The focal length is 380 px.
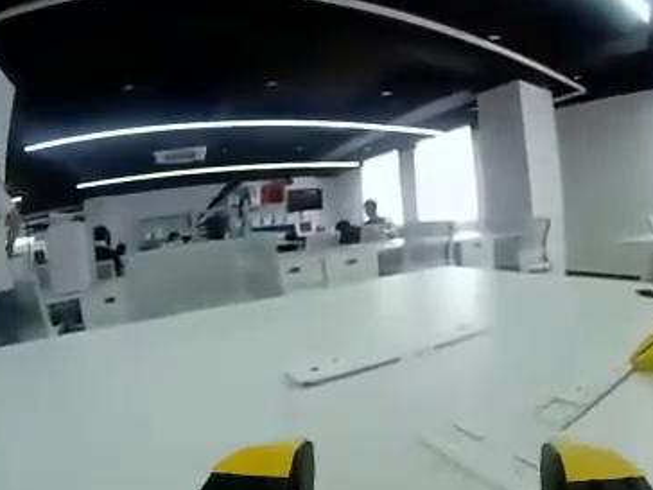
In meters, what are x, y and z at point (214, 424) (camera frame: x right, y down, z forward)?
(-0.123, 0.173, 0.347)

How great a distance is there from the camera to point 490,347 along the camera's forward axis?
0.444 m

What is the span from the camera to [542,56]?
363.7 centimetres

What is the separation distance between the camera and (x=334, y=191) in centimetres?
617.5

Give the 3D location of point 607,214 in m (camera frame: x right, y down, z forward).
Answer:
(3.682, -0.530, 4.101)

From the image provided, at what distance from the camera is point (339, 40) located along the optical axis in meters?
3.630

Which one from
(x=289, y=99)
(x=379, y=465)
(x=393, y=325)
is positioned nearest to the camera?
(x=379, y=465)

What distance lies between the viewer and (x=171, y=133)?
521.1cm

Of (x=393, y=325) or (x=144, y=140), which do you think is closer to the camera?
(x=393, y=325)

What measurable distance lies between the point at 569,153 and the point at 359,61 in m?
3.167

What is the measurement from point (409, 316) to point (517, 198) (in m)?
4.302

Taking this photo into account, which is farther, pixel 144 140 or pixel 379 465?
pixel 144 140

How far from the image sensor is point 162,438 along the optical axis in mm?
326

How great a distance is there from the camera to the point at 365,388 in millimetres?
385

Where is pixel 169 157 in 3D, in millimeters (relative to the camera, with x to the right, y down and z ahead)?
(-2518, -1400, 5557)

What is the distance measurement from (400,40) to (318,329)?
386.0 centimetres

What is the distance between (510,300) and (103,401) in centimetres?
72.8

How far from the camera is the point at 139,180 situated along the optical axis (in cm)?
584.2

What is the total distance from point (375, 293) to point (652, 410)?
752mm

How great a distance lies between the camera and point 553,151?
4.283m

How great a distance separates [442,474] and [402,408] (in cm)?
10.9

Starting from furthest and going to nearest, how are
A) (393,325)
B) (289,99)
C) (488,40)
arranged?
(289,99)
(488,40)
(393,325)

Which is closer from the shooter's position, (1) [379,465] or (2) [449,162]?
(1) [379,465]
